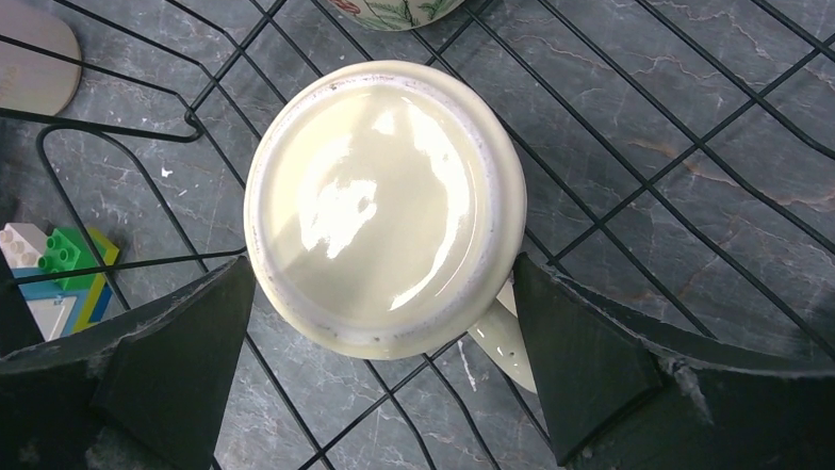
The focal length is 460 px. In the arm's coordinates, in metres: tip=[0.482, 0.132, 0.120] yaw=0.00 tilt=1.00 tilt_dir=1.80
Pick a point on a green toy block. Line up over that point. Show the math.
Green toy block: at (67, 257)
Going straight down, the gripper lands at: (381, 267)
Error right in the image ≈ -0.251 m
Error up in the image ≈ 0.001 m
Image right, in the arm's axes = (cos(yaw), sin(yaw)) = (cos(0.00), sin(0.00)) = (1.000, 0.000)
Image up, in the arm's axes = (-sin(yaw), cos(yaw)) = (0.000, 1.000)
Move = error right · image right + error up · image up = -0.251 · (1.000, 0.000) + 0.001 · (0.000, 1.000) = (-0.251, 0.001) m
Goal = tip + move = (0.482, 0.132) + (-0.251, 0.001) = (0.231, 0.133) m
Length of the move = √((-0.251)² + 0.001²) = 0.251 m
Lined up before moving (within 0.02 m)? 0.251 ≥ 0.02, so no
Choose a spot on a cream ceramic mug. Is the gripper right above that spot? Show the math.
Cream ceramic mug: at (387, 192)
Going straight down, the gripper lands at: (381, 267)
Error right in the image ≈ 0.002 m
Error up in the image ≈ 0.025 m
Image right, in the arm's axes = (cos(yaw), sin(yaw)) = (cos(0.00), sin(0.00)) = (1.000, 0.000)
Image up, in the arm's axes = (-sin(yaw), cos(yaw)) = (0.000, 1.000)
Move = error right · image right + error up · image up = 0.002 · (1.000, 0.000) + 0.025 · (0.000, 1.000) = (0.002, 0.025) m
Goal = tip + move = (0.482, 0.132) + (0.002, 0.025) = (0.484, 0.157) m
Length of the move = √(0.002² + 0.025²) = 0.025 m
Lined up (within 0.02 m)? 0.025 ≥ 0.02, so no
